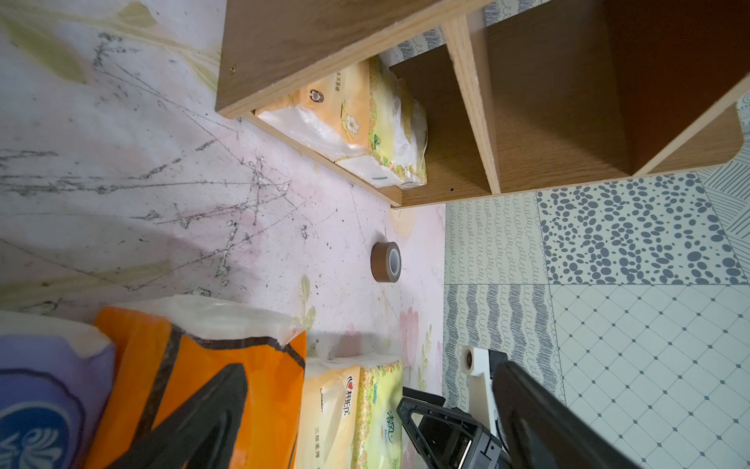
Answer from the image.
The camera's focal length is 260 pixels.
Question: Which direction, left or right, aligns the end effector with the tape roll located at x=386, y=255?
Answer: right

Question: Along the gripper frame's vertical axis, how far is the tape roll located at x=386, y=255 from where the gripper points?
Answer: 11.3 cm down

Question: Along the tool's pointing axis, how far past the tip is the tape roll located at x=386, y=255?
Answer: 25.7 cm

